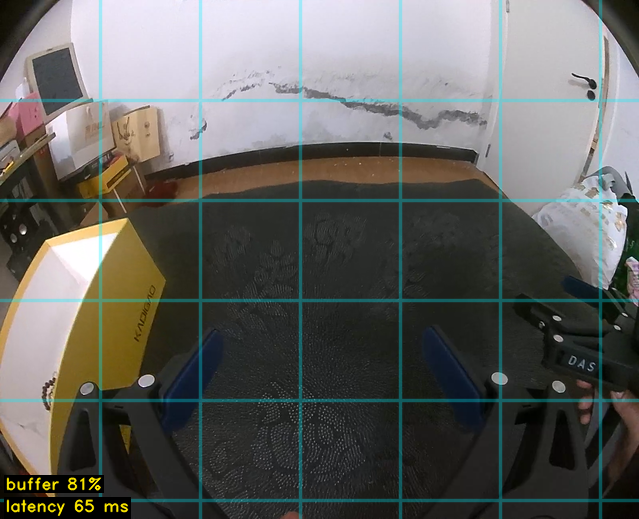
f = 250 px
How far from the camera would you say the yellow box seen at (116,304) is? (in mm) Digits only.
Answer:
176
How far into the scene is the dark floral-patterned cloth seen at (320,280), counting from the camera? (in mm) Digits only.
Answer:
284
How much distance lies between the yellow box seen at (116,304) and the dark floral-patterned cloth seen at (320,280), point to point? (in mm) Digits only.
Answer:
227
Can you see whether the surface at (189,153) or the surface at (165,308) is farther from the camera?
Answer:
surface at (189,153)
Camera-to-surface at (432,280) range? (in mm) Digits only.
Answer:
278
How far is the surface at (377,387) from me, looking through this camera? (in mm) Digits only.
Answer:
196
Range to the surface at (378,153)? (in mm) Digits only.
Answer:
1503
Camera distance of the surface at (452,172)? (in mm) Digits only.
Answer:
1414
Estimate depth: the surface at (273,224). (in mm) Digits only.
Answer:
354
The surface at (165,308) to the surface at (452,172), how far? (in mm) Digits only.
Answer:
1709
